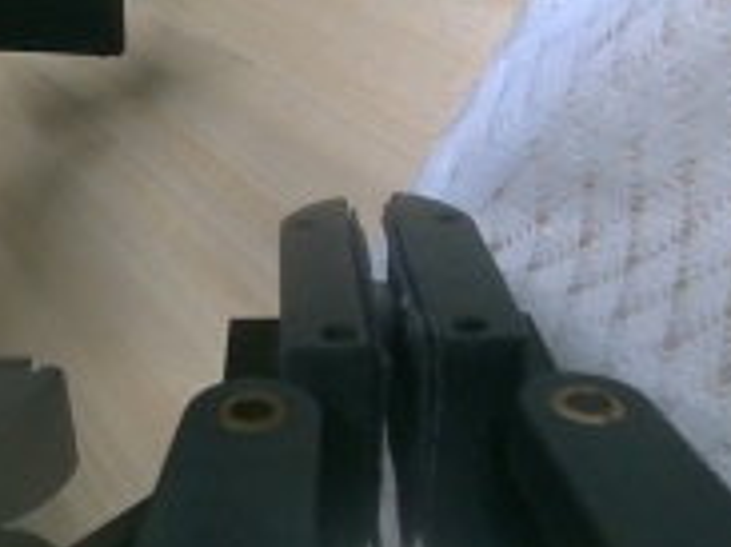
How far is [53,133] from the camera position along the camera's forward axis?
0.635ft

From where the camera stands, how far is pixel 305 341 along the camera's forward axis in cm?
7.5

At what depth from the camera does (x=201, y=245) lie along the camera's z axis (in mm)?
156

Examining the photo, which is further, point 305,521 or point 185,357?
point 185,357

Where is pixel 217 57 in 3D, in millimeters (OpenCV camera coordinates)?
(-29, -42, 165)

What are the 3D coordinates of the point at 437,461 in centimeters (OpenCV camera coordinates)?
(0.6, 1.6, 7.7)

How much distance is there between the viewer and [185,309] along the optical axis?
15.5 centimetres

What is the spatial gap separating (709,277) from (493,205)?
30mm

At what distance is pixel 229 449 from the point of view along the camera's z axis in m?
0.06

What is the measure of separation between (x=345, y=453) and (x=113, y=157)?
0.12 metres

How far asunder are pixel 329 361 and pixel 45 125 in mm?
148

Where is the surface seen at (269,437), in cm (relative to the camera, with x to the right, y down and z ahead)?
(-0.7, 1.2, 6.5)

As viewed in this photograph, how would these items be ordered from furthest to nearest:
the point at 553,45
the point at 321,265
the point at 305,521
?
the point at 553,45
the point at 321,265
the point at 305,521

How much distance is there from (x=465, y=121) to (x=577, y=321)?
3.5cm

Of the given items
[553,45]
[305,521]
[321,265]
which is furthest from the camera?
[553,45]

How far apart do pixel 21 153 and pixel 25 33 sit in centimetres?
5.1

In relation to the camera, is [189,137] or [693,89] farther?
[189,137]

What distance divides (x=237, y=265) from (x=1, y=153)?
9.2 cm

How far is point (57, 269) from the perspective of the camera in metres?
0.18

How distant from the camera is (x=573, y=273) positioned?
11.4cm

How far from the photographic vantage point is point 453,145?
0.13 m

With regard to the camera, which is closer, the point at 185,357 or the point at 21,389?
the point at 21,389

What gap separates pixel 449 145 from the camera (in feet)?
0.42
